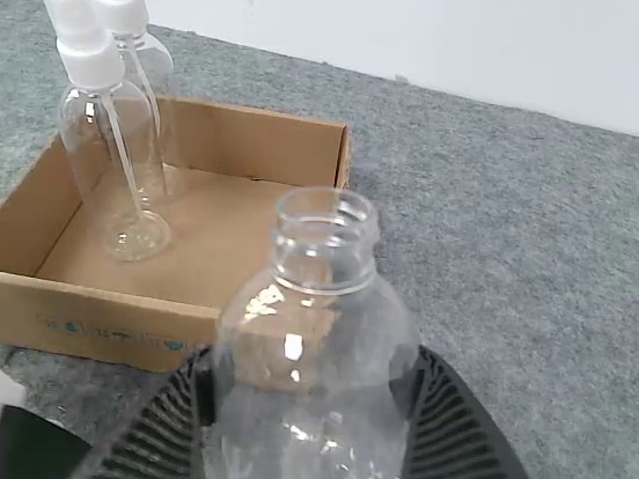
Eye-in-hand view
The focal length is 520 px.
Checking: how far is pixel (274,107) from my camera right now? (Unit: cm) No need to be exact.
43 centimeters
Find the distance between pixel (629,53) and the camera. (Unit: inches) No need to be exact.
16 inches
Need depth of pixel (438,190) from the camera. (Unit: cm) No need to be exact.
37 centimeters
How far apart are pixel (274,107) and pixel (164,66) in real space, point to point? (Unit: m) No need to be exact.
0.15 meters
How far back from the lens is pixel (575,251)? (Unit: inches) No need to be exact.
14 inches
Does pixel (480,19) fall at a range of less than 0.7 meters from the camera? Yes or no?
Yes
